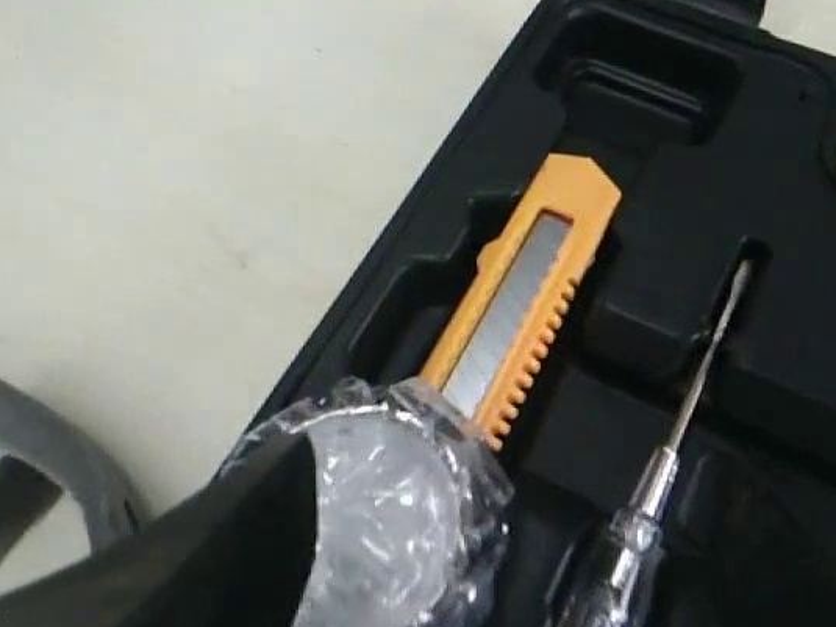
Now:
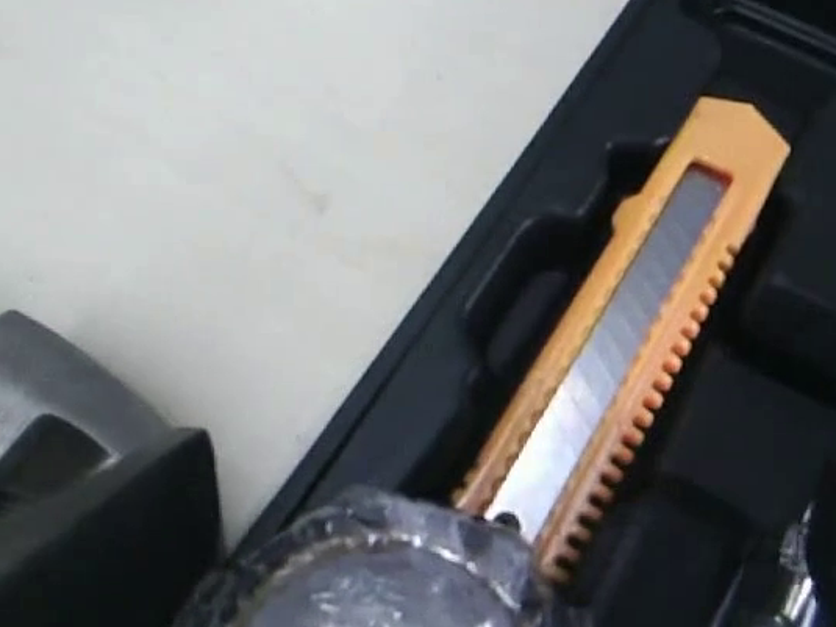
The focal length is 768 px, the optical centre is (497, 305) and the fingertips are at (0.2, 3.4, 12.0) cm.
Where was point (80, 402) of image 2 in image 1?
[34, 444]
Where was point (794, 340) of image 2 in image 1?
[628, 353]
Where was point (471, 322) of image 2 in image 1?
[355, 359]
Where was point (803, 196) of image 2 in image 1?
[631, 234]
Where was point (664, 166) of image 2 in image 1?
[519, 214]
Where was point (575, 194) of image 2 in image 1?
[443, 242]
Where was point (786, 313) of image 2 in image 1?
[616, 332]
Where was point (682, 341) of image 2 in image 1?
[532, 361]
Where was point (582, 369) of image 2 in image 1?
[447, 389]
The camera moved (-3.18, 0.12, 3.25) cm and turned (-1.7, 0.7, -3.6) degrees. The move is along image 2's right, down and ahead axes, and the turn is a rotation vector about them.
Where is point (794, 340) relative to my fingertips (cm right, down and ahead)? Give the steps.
In image 1: (628, 353)
Lens distortion: small
With the camera's turn undone = (628, 353) rotated by (1.7, -0.7, 3.6) degrees = (616, 338)
Shift in x = 616 − 794 = -178 px
Pixels from centre = 616 − 497 = 119 px
Depth = (focal length × move right − pixels from centre × move ahead) / shift = (768 × (-3.18) − 119 × 3.25) / (-178) = (-2442.24 − 386.75) / (-178) = -2828.99 / (-178) = 15.9 cm
Right of the camera = (x − centre x) × depth / focal length = (794 − 497) × 15.9 / 768 = 6.1 cm
Down from the camera = (y − centre y) × depth / focal length = (340 − 305) × 15.9 / 768 = 0.7 cm
From the fingertips = (right, down, depth) − fingertips = (6.1, 0.7, 15.9) − (0.2, 3.4, 12.0) = (5.9, -2.7, 3.9) cm
If I closed now, would that point be between the fingertips? no
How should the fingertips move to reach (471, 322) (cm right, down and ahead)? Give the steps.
In image 1: (355, 359)
Lens distortion: small
With the camera's turn undone = (355, 359) rotated by (1.7, -0.7, 3.6) degrees = (343, 327)
Shift in x = 343 − 471 = -128 px
Pixels from centre = 343 − 497 = -154 px
Depth = (focal length × move right − pixels from centre × move ahead) / shift = (768 × (-3.18) − (-154) × 3.25) / (-128) = (-2442.24 − (-500.5)) / (-128) = -1941.74 / (-128) = 15.2 cm
Right of the camera = (x − centre x) × depth / focal length = (471 − 497) × 15.2 / 768 = -0.5 cm
Down from the camera = (y − centre y) × depth / focal length = (322 − 305) × 15.2 / 768 = 0.3 cm
From the fingertips = (right, down, depth) − fingertips = (-0.5, 0.3, 15.2) − (0.2, 3.4, 12.0) = (-0.7, -3.1, 3.2) cm
If I closed now, would that point be between the fingertips? no
